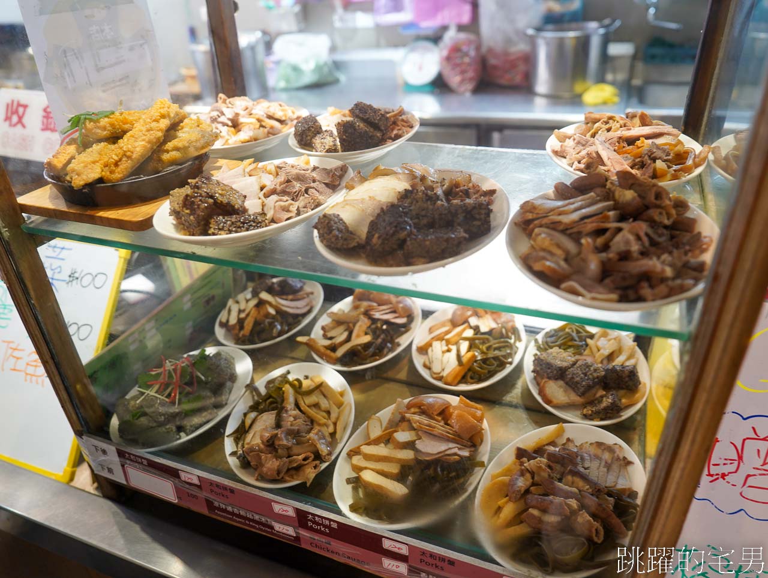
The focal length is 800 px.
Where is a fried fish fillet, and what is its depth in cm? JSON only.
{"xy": [118, 125], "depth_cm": 94.9}
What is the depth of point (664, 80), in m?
2.05
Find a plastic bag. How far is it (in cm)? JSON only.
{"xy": [303, 60], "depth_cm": 227.8}
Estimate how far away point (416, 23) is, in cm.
223.9
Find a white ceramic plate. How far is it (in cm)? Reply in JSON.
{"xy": [619, 306], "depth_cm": 71.4}
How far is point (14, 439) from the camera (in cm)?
122.1
